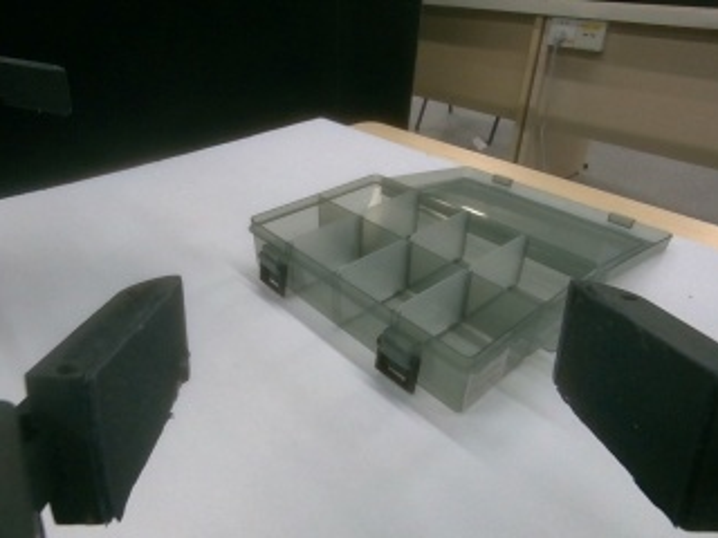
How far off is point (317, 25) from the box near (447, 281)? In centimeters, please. 111 centimeters or so.
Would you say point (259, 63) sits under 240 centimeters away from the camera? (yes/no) yes
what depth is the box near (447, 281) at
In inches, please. Somewhere near 11 inches.
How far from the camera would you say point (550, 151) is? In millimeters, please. Close to 1888 millimeters.
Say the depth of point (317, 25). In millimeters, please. 1194 millimeters from the camera.
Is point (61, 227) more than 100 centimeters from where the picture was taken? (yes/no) no
